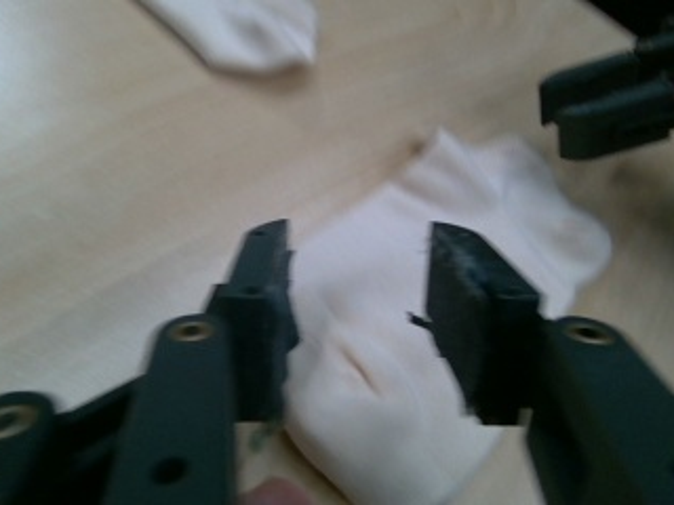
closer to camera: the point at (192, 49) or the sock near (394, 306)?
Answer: sock near (394, 306)
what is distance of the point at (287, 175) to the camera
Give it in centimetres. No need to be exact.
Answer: 17
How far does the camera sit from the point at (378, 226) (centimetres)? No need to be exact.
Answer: 17
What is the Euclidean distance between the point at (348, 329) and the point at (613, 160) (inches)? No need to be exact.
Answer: 9
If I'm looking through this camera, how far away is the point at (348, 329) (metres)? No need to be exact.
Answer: 0.14
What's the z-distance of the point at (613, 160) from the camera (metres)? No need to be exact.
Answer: 0.28
